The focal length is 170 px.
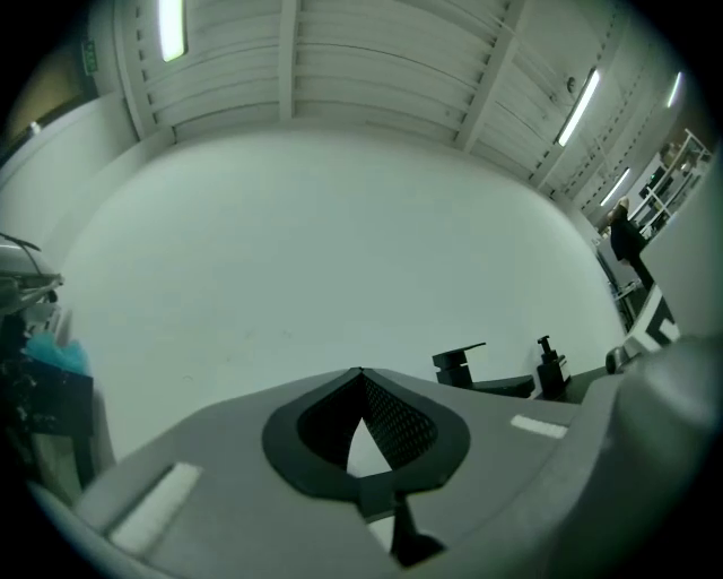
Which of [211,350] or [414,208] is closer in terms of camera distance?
[211,350]

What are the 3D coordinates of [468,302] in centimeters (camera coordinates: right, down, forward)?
(26.6, 3.8, 38.6)

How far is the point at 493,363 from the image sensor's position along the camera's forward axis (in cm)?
31.0

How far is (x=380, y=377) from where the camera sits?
95 mm

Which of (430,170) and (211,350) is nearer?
(211,350)

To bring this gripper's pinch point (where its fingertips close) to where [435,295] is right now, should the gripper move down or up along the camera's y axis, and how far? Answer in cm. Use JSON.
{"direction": "up", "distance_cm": 3.4}

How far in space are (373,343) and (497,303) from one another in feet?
1.213

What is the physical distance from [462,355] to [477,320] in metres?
0.174

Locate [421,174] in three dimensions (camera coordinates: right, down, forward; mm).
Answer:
(302, -570, 744)

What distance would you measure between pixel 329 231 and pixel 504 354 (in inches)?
21.26

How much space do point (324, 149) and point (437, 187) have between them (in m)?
0.618

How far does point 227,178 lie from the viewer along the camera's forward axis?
20.76 inches

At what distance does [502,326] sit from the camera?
36.3 centimetres

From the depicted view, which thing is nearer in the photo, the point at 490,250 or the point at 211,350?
the point at 211,350

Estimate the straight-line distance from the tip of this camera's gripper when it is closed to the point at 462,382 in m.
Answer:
0.211

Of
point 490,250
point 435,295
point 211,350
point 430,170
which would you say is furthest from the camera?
point 430,170

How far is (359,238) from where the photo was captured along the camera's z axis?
0.438m

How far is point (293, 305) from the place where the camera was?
31.9 centimetres

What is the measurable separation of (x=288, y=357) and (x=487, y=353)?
0.414 meters

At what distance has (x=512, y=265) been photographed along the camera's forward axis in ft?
1.639

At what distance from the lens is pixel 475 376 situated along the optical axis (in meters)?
0.294

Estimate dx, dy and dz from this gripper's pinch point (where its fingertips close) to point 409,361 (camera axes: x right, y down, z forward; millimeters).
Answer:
(81, 85, 189)

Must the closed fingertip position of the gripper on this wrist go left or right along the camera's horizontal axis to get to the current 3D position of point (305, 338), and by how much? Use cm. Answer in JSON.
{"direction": "left", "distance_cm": 11.0}

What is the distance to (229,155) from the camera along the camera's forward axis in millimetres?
652

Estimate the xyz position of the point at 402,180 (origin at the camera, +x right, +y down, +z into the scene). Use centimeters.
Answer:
(17.8, -47.1, 66.7)

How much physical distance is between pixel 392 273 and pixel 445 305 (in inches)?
5.76

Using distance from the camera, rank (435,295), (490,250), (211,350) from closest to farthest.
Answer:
(211,350)
(435,295)
(490,250)
